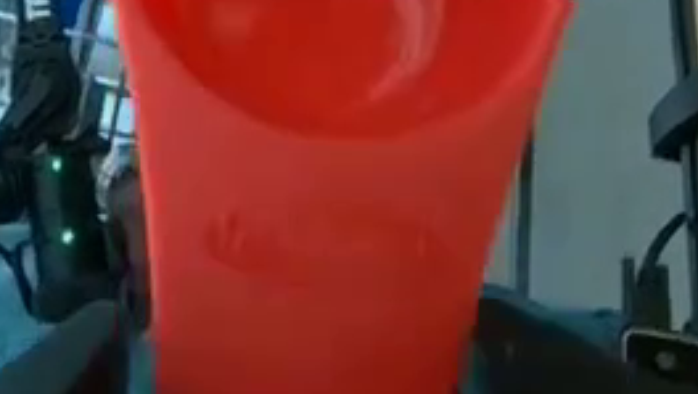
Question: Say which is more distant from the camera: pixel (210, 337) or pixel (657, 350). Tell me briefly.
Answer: Pixel (657, 350) is farther.

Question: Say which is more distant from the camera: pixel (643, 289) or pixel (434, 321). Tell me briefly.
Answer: Pixel (643, 289) is farther.

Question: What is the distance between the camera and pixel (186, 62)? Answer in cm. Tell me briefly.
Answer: It's 9.8 cm away.

